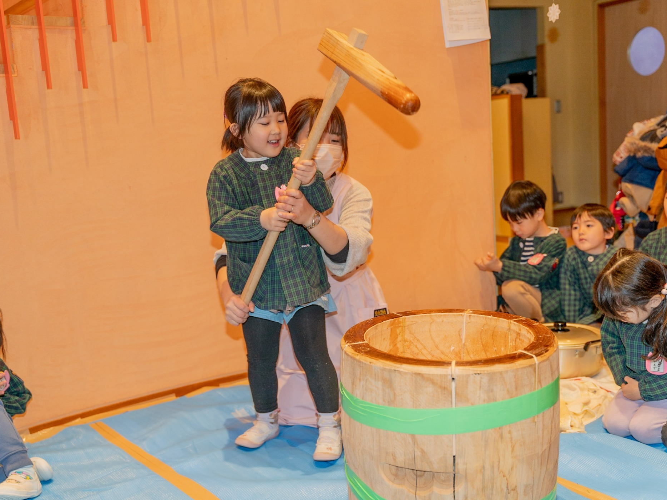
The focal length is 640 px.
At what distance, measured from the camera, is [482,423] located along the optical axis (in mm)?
1011

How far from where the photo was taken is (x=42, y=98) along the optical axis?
6.57ft

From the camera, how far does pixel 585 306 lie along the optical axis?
2.66m

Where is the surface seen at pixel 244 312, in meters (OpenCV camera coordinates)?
(-0.23, 0.17, 1.69)

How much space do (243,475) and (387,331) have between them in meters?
0.67

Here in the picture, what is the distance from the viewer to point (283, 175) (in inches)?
69.2

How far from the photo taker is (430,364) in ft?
3.36

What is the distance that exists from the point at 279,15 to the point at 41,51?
854 mm

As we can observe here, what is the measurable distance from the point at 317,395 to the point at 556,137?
484 centimetres

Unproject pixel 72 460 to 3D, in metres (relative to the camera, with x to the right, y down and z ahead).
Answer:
(-0.76, 0.61, 1.85)

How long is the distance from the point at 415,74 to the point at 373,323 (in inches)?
65.9

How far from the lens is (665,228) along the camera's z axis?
2.38 meters

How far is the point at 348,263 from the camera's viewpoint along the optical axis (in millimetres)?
1803

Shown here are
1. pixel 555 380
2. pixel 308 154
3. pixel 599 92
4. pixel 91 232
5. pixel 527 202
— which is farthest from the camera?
pixel 599 92

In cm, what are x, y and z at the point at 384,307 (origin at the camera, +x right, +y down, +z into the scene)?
(16, 18, 201)

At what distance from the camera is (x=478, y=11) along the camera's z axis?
2791mm

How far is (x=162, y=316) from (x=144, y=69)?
0.85 meters

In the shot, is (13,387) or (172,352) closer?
(13,387)

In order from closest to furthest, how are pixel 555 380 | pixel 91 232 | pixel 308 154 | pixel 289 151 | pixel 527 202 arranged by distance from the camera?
pixel 555 380 < pixel 308 154 < pixel 289 151 < pixel 91 232 < pixel 527 202

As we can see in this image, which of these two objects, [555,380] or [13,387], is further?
[13,387]

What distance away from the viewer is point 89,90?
2.08m

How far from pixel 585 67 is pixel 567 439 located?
4.79m

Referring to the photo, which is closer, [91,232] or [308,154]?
[308,154]
